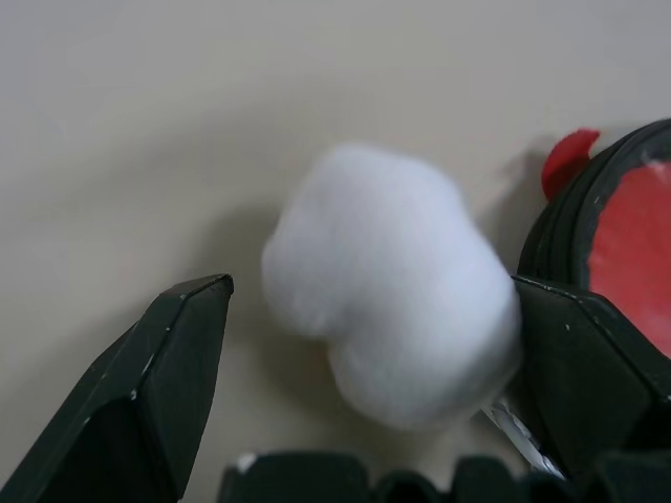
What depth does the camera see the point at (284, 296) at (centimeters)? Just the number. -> 8.8
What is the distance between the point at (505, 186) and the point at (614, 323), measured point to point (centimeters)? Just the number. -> 8.3
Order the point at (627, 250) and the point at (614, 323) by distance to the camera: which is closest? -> point at (614, 323)
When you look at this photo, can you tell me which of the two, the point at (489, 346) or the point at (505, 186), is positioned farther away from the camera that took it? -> point at (505, 186)
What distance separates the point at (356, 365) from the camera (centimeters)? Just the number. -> 8.4
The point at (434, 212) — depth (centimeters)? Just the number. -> 8.3
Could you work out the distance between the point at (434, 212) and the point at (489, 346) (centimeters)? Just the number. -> 2.9
